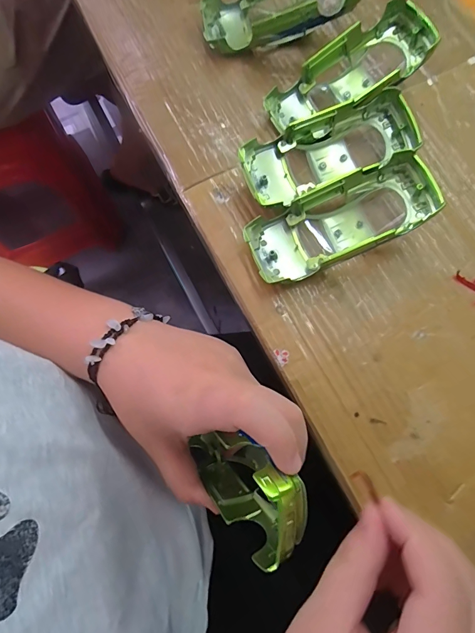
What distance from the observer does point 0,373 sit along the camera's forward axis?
0.219 metres

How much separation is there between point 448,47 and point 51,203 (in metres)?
1.229

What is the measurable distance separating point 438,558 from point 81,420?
8.22 inches

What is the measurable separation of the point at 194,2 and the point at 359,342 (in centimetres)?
34.2

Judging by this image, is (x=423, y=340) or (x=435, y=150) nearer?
(x=423, y=340)

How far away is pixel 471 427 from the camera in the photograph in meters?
0.255

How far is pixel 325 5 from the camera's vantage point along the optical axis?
0.323 meters

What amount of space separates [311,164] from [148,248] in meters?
0.837

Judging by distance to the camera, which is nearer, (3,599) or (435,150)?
(3,599)

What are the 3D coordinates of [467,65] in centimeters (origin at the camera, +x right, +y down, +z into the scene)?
(20.4, -22.2, 32.5)

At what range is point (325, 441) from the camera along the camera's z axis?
247 mm

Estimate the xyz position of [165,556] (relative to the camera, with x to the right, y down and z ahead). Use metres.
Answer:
(-0.055, 0.185, 0.282)

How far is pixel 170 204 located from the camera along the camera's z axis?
100.1 centimetres

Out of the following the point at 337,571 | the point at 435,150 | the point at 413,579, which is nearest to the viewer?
the point at 413,579

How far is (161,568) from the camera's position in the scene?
0.275m

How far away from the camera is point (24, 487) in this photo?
0.202 meters

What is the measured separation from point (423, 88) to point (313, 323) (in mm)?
235

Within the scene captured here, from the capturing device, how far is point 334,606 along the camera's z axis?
16.0 cm

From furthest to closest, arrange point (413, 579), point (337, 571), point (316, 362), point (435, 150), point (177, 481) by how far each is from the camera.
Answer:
point (435, 150)
point (316, 362)
point (177, 481)
point (337, 571)
point (413, 579)

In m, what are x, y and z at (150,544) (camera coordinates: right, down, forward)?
(-0.064, 0.169, 0.272)

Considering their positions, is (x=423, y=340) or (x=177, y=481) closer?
(x=177, y=481)

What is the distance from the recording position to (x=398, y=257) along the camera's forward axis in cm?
28.1

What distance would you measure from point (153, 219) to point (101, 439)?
2.818ft
